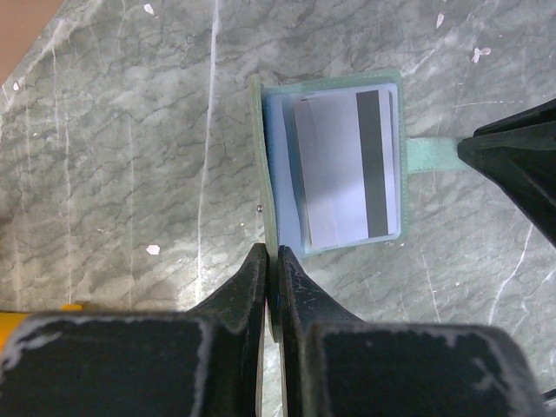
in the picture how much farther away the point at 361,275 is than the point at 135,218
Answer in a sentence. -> Compared with the point at 135,218, the point at 361,275 is farther from the lens by 3.1 centimetres.
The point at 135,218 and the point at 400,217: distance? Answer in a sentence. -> The straight-line distance between the point at 135,218 and the point at 400,217 is 16.3 centimetres.
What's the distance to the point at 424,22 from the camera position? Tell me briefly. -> The point at 424,22 sits 19.3 centimetres from the camera.
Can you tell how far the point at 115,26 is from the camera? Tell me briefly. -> The scene depth at the point at 115,26 is 17.3 centimetres.
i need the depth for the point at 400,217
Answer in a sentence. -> From the lens, the point at 400,217 is about 21.6 centimetres away.
